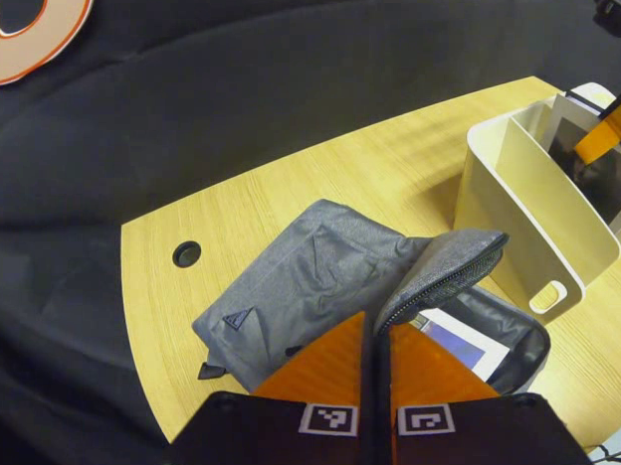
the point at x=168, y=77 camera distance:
38cm
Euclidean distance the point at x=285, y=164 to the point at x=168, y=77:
31cm
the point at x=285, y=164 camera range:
62cm
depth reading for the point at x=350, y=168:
58cm
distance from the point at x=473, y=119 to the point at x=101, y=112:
74cm
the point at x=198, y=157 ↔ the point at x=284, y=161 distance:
18cm
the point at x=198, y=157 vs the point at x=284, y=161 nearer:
The point at x=198, y=157
